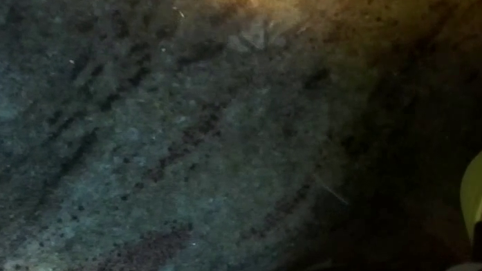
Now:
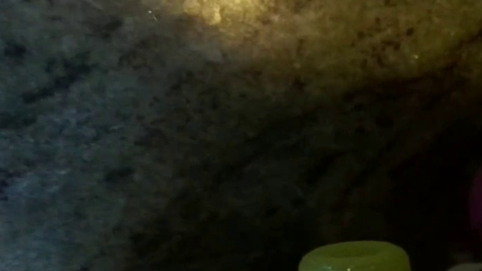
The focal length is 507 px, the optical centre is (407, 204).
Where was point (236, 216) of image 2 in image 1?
[436, 94]
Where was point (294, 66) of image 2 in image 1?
out of view
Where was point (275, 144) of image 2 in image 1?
[460, 3]
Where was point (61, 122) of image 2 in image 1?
[250, 38]
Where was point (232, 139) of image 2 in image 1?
[416, 11]
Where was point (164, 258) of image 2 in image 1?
[376, 157]
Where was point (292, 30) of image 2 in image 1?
out of view
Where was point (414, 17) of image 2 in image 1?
out of view
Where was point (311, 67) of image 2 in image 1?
out of view
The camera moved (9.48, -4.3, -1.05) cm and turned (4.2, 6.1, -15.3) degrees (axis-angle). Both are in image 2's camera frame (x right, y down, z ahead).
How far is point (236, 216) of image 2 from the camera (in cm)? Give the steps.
Match in image 1: (436, 94)
Lens distortion: small
Corrected for the turn = (436, 94) rotated by (-4.2, -6.1, 15.3) degrees = (405, 136)
Parallax in x = 405 − 236 = 169 px
Pixels from centre = 405 − 407 = -2 px
Depth = (focal length × move right − pixels from centre × move ahead) / parallax = (507 × 9.48 − (-2) × (-1.05)) / 169 = (4806.36 − 2.1) / 169 = 4804.26 / 169 = 28.4 cm
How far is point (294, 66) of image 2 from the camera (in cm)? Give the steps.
Match in image 1: out of view, so can't triangulate
Depth by eye ≈ 26.9 cm
